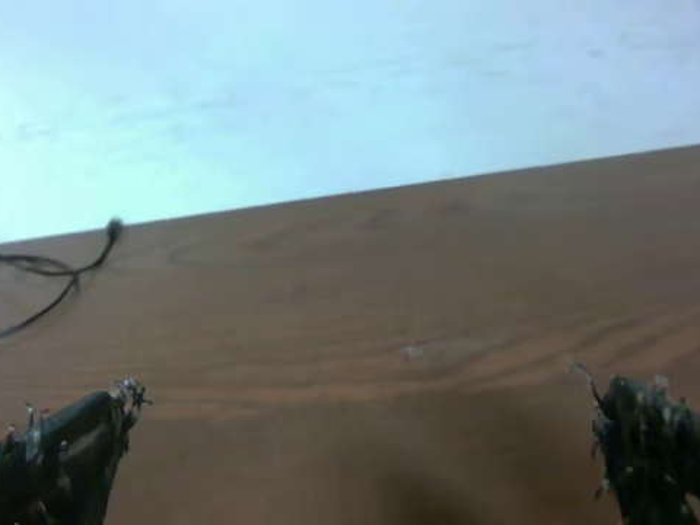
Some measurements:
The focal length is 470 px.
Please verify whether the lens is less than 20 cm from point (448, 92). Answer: No
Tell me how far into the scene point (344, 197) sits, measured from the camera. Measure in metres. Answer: 0.618 m
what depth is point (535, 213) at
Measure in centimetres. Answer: 51.4 cm
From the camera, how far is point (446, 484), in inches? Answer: 10.9 in
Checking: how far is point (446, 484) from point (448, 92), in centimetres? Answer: 43.9 cm
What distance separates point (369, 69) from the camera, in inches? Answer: 21.5 in
